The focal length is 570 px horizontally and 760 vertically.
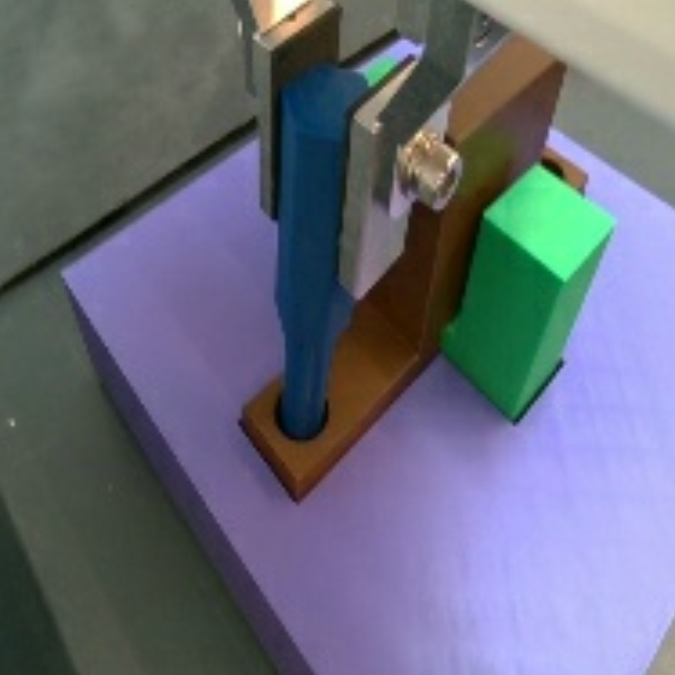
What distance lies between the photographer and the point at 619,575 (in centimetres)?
18.4

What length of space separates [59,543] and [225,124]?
0.734ft

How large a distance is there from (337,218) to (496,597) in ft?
0.340

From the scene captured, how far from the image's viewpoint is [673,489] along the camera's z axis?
200 mm

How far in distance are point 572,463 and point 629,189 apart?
0.129 m

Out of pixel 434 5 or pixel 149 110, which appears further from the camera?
pixel 149 110

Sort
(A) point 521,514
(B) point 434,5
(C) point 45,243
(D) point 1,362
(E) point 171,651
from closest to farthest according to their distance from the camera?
(B) point 434,5, (A) point 521,514, (E) point 171,651, (D) point 1,362, (C) point 45,243

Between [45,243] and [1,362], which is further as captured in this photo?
[45,243]

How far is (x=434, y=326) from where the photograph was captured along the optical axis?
0.207 m

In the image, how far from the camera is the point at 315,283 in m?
0.151

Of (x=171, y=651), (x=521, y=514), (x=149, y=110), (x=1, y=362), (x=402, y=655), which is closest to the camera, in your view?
(x=402, y=655)

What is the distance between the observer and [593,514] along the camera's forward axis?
0.194 metres

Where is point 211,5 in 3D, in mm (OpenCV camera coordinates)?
(-83, -163, 362)

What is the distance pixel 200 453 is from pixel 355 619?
6.9 centimetres

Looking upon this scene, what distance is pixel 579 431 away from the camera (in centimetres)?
21.0

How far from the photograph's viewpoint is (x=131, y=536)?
23.7 cm

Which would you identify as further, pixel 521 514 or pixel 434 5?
pixel 521 514

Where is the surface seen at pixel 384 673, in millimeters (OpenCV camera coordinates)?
(13, 73, 165)

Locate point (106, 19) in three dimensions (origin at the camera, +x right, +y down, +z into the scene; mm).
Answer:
(-138, -143, 327)

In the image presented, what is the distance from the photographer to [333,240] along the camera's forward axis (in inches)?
5.55

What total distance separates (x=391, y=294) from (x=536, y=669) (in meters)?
0.101

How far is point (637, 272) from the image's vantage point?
0.252 metres

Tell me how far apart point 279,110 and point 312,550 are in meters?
0.104
